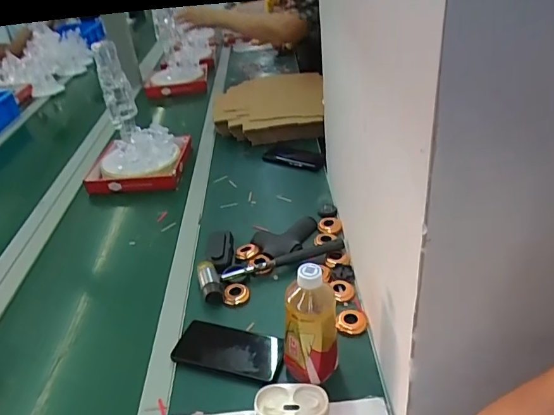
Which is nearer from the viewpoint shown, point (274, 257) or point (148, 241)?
point (274, 257)

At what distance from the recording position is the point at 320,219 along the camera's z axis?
3.148ft

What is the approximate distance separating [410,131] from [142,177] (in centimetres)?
92.3

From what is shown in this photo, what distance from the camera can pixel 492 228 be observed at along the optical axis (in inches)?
15.10

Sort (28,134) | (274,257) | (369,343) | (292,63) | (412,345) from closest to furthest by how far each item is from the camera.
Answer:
(412,345), (369,343), (274,257), (28,134), (292,63)

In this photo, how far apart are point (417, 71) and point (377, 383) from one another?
1.647 feet

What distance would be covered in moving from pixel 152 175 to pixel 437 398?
2.821 feet

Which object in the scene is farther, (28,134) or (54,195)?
(28,134)

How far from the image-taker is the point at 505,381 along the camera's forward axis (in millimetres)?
455

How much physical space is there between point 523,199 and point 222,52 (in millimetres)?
1974

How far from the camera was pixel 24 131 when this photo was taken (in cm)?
173.7

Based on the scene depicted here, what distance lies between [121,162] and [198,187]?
0.213m

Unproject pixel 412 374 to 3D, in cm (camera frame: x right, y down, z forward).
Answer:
(14.4, 17.9, 48.8)

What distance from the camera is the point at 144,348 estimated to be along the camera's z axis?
0.839m

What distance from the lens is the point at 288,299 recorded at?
1.927 ft

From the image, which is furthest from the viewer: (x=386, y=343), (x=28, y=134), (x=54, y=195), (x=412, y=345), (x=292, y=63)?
(x=292, y=63)

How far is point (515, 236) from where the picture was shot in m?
0.392

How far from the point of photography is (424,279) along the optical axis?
16.39 inches

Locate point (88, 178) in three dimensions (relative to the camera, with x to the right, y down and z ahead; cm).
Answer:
(-48.9, -7.6, 118.2)

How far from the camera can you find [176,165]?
1.160m

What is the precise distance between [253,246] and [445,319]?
1.591 ft

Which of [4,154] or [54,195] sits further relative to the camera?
[4,154]

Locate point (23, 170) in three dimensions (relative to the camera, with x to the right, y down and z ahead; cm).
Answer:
(-96.3, -14.0, 173.2)
